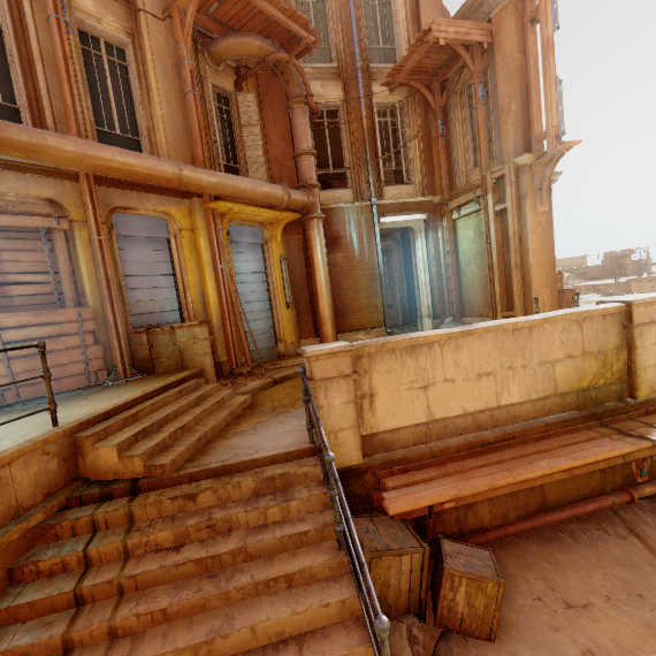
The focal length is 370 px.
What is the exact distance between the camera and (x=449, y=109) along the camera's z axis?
1236cm

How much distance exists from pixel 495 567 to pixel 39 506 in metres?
4.72

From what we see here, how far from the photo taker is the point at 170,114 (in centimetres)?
873

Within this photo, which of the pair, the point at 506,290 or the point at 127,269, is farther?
the point at 506,290

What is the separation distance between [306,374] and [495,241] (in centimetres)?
813

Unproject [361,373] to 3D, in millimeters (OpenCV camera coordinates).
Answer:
(420, 577, 4595)

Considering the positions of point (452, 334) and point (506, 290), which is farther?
point (506, 290)

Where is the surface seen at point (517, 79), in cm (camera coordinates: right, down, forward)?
(479, -626, 965)

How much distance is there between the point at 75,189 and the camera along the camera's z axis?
22.8 feet

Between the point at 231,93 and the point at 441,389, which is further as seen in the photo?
the point at 231,93

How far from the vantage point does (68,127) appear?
22.7 ft

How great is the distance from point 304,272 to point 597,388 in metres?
8.26

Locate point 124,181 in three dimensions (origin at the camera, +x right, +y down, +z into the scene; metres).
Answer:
(-4.16, -2.99, 7.58)

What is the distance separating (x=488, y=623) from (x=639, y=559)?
2.65 meters

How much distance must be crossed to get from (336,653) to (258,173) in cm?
1088

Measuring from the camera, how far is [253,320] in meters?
10.6

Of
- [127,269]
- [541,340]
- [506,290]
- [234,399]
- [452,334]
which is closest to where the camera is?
[452,334]

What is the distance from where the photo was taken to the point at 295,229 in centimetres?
1156

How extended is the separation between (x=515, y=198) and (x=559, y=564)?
8.45 metres

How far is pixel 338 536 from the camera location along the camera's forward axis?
352cm

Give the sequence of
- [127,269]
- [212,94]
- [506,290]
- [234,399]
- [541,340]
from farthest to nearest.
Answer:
[506,290], [212,94], [127,269], [234,399], [541,340]

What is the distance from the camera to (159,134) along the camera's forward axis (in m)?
8.55

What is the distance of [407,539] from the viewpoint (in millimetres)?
3913
